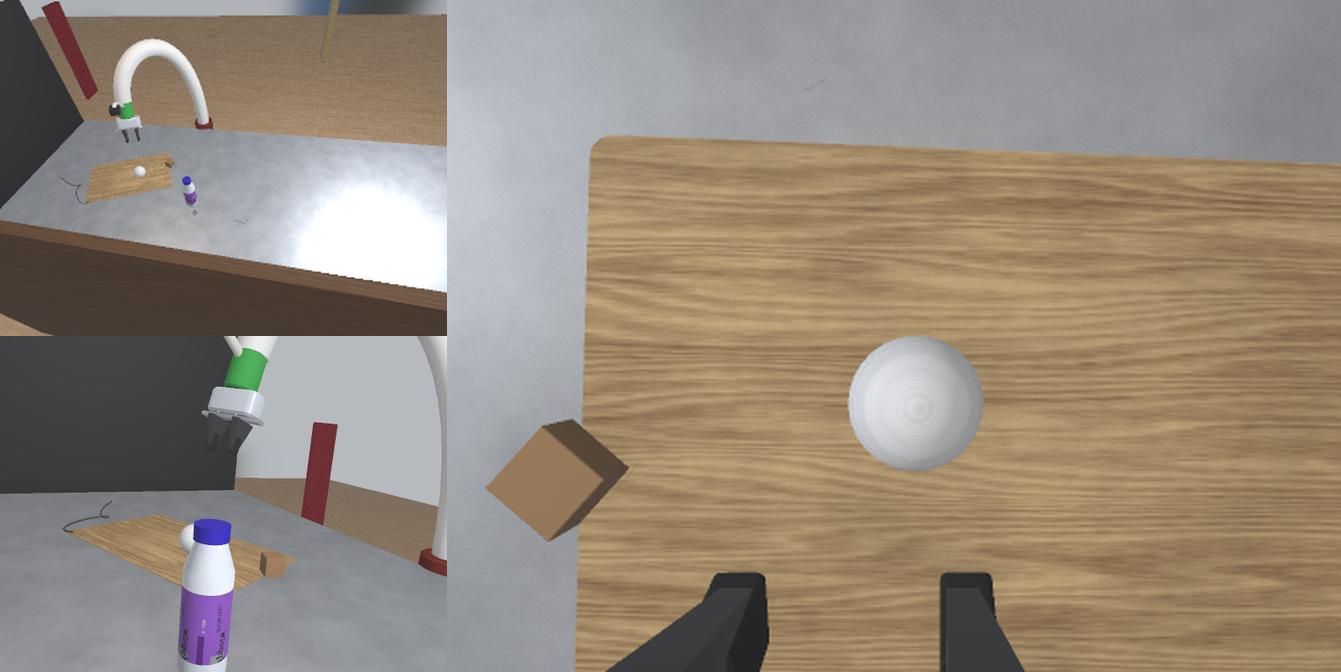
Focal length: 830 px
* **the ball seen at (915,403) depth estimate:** 27.0 cm
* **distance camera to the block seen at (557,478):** 28.9 cm
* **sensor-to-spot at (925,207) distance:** 31.9 cm
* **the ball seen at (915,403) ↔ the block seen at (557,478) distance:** 12.6 cm
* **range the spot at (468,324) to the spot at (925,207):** 17.6 cm
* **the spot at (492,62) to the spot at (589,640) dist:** 21.9 cm
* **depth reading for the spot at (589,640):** 31.7 cm
